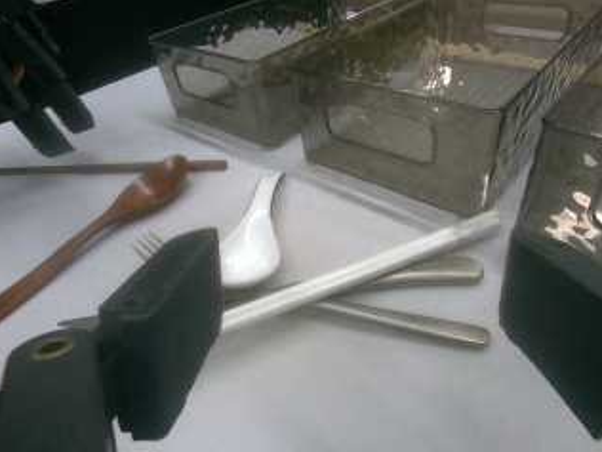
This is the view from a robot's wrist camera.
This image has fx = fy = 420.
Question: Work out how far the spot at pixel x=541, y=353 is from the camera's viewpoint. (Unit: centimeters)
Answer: 8.4

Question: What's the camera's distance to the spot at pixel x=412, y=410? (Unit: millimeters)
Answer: 176

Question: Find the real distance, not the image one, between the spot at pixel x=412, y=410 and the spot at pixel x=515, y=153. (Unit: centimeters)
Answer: 17.4

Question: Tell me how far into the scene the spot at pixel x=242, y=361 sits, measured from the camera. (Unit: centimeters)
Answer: 20.7

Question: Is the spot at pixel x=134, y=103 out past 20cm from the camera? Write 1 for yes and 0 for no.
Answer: 1

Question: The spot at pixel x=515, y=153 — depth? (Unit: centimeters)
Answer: 25.7

